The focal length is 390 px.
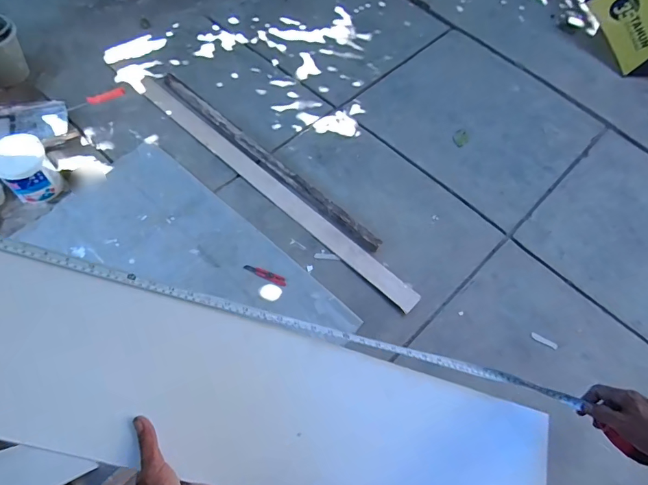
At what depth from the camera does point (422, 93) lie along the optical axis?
1.96 metres

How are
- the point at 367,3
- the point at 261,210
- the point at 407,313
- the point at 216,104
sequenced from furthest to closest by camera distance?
the point at 367,3
the point at 216,104
the point at 261,210
the point at 407,313

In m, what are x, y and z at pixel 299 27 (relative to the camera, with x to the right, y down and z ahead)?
(-0.135, -1.171, 2.126)

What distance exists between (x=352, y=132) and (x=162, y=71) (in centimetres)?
98.0

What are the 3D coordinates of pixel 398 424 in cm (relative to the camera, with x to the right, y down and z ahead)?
(11.6, 28.4, 60.9)

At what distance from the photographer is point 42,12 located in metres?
2.02

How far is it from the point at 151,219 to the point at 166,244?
140 millimetres

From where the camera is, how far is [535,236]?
5.665ft

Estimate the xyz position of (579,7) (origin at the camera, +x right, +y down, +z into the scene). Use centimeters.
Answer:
(140.0, -128.8, 215.3)

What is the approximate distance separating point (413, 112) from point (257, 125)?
751 mm

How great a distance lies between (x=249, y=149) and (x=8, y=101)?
3.627 ft

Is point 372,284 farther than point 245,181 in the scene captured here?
No

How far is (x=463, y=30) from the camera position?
2.17 metres

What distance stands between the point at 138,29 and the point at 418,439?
7.536 ft

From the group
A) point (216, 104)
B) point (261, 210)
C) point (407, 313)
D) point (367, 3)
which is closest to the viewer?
point (407, 313)

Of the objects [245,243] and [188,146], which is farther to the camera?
[188,146]

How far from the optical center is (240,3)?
2201mm

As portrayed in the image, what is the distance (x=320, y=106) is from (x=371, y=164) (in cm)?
42.7

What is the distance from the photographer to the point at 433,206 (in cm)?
167.7

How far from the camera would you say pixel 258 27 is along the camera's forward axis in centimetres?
210.7

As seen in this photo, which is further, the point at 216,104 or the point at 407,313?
the point at 216,104

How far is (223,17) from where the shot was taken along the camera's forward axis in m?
2.13

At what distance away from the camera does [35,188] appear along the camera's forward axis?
1.51 metres
